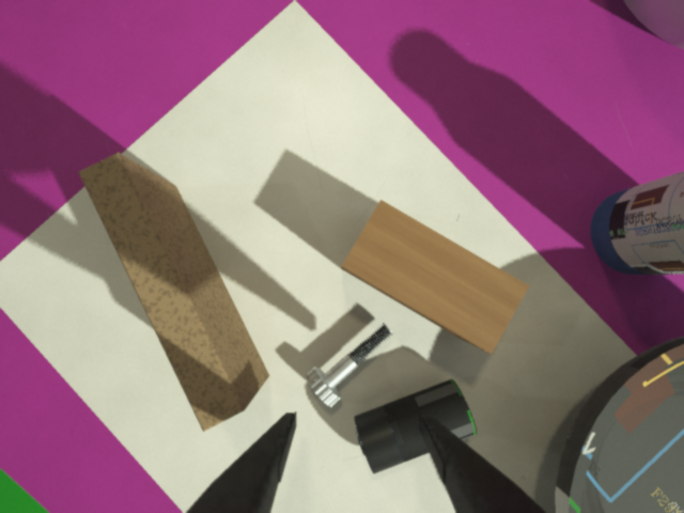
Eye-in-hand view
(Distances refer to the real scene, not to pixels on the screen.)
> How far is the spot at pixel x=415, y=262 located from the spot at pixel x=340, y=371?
approximately 64 millimetres
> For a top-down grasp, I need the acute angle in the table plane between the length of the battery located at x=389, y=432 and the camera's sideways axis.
approximately 20 deg
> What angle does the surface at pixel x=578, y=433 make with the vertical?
approximately 10 deg
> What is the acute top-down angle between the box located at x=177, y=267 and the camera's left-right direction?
approximately 63 deg
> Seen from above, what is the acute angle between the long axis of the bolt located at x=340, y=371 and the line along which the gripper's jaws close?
approximately 42 deg
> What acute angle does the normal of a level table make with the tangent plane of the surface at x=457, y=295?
approximately 90 deg
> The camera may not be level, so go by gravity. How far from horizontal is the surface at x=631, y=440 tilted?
approximately 0 deg
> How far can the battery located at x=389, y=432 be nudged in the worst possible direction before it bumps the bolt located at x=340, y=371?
approximately 10 millimetres
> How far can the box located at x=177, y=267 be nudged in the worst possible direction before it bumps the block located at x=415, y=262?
approximately 55 millimetres
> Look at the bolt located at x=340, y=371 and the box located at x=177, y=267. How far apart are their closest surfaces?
approximately 18 millimetres
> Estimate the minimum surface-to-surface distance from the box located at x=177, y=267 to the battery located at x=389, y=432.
approximately 44 millimetres
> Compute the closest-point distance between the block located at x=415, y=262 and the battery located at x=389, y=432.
approximately 19 millimetres
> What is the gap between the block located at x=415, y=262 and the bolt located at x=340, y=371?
approximately 12 millimetres
